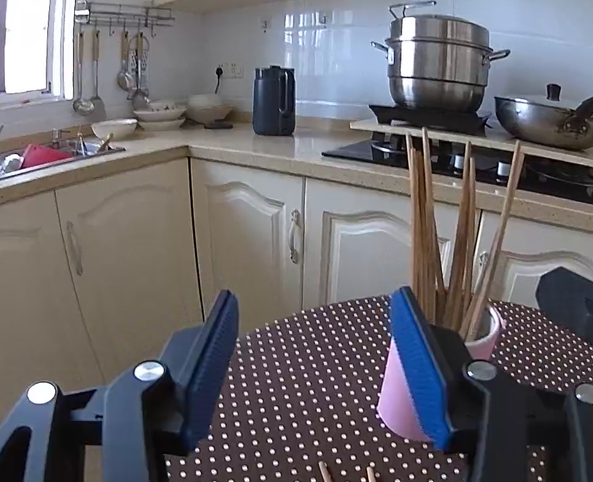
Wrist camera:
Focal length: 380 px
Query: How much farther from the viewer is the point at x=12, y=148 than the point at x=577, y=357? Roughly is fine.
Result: 66 centimeters behind.
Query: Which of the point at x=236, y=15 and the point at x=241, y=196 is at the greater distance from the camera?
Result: The point at x=236, y=15 sits farther back.
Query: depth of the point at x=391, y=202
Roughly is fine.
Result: Approximately 76 centimeters.
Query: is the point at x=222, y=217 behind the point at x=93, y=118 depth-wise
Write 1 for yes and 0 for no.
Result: 0
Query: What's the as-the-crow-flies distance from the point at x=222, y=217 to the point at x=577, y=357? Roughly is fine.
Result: 94 centimeters or so.
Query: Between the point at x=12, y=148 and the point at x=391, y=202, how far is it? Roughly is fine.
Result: I'd say 121 centimeters.
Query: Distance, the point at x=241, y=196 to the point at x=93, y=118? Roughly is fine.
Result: Somewhere around 79 centimeters.
